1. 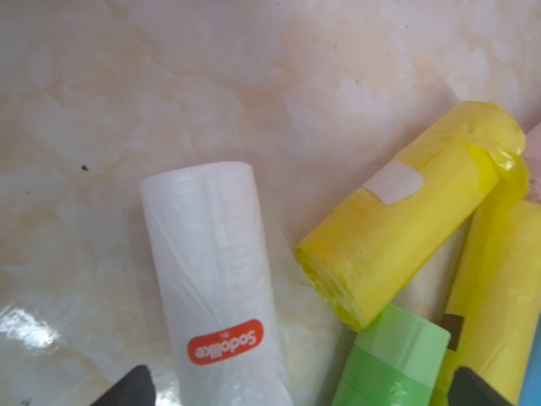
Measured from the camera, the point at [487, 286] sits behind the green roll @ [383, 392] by 30 mm.
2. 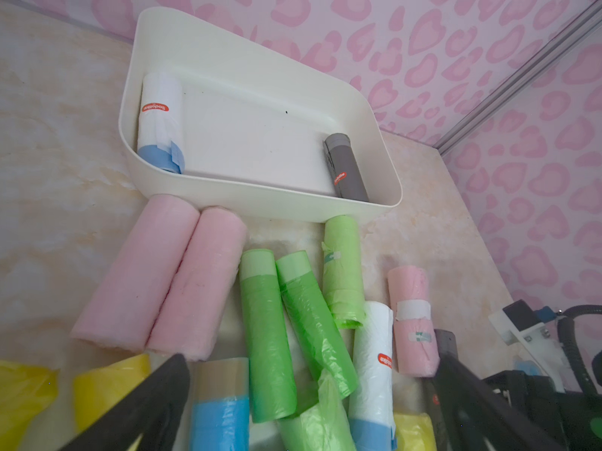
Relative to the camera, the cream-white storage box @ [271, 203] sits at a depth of 297 mm.
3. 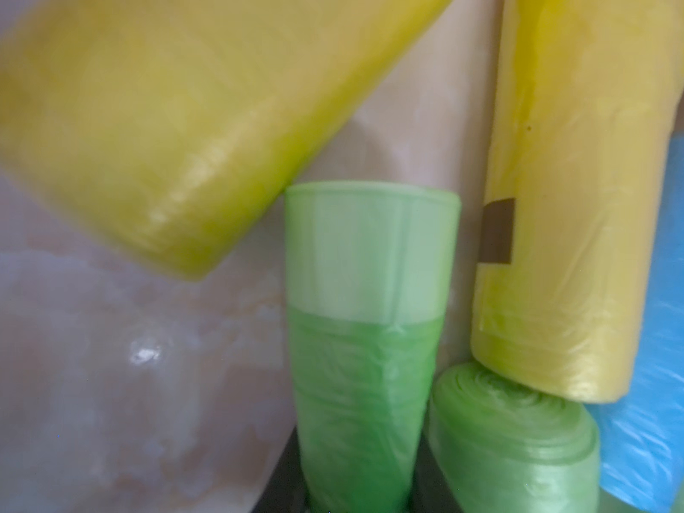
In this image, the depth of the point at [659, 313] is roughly 88 mm.
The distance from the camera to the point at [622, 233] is 74 mm.
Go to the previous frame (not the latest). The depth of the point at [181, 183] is 240 mm.
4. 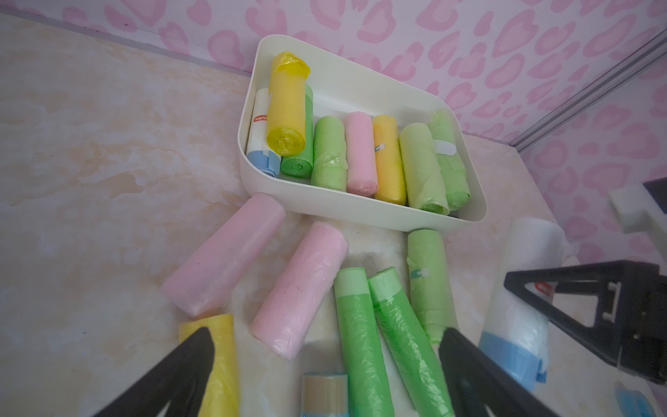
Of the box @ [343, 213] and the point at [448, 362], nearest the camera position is the point at [448, 362].
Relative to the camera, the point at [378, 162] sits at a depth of 363 mm.
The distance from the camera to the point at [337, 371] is 253 mm.
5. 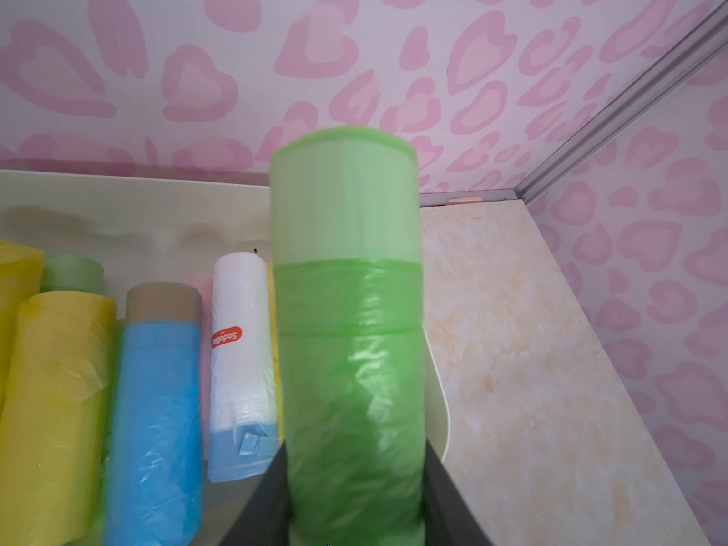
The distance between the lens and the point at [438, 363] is 360 mm.
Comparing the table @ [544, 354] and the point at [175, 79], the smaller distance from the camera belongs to the point at [175, 79].
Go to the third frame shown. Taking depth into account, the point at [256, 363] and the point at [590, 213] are 106 mm apart.
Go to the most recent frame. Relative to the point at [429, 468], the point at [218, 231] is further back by 231 mm.
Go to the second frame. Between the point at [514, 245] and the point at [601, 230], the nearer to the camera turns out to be the point at [601, 230].
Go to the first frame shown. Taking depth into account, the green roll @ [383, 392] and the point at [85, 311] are 135 mm apart.
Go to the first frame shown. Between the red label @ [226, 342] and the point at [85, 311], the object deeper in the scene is the point at [85, 311].
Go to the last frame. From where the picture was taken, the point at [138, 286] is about 206 mm away.
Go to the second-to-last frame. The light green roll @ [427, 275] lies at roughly 300 mm from the camera.
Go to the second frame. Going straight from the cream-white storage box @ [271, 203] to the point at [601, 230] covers 650 mm.
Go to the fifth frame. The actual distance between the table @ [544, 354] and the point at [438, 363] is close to 176 mm.
